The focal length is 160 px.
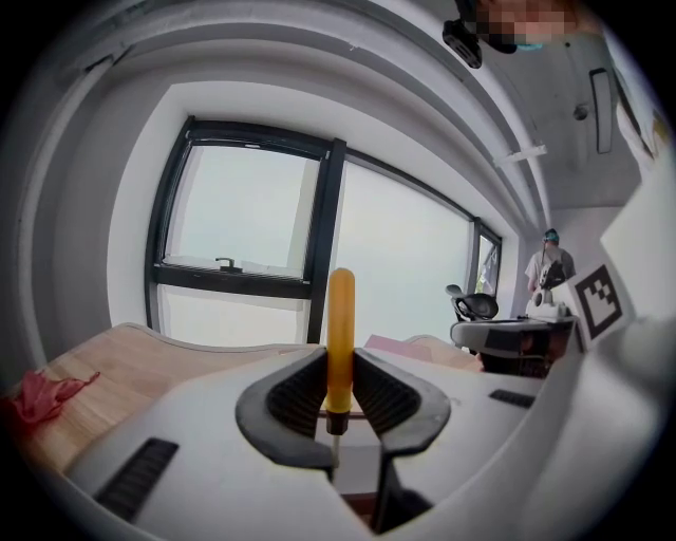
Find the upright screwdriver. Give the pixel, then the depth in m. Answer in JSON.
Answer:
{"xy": [340, 339], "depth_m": 0.098}

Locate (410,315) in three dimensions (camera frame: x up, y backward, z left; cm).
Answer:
(-37.4, -122.2, -60.0)

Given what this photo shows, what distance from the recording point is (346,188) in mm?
949

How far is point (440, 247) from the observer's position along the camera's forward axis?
1299 mm

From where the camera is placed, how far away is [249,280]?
746 millimetres

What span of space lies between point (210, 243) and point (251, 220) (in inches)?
10.02

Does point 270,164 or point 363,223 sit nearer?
point 270,164

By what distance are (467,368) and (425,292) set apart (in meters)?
0.892

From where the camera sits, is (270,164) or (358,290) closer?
(270,164)

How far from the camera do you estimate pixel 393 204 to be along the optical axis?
108.0 cm

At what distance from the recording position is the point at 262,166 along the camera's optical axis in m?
0.749

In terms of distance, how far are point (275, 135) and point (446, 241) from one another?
1580mm

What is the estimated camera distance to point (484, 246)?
171.9 centimetres

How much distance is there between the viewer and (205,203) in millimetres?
671

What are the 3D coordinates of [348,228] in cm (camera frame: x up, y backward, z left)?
(25.8, -97.3, -6.6)

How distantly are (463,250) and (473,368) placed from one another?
1444 millimetres

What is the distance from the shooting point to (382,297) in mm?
1105
